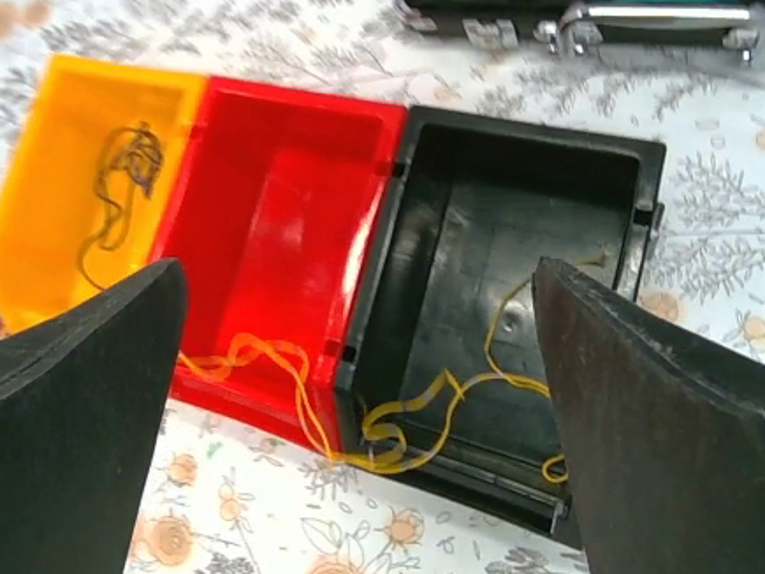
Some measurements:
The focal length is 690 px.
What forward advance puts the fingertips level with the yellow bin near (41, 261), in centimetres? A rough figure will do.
Approximately 17 centimetres.
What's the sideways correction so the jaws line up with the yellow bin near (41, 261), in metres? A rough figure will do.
Left 0.21 metres.
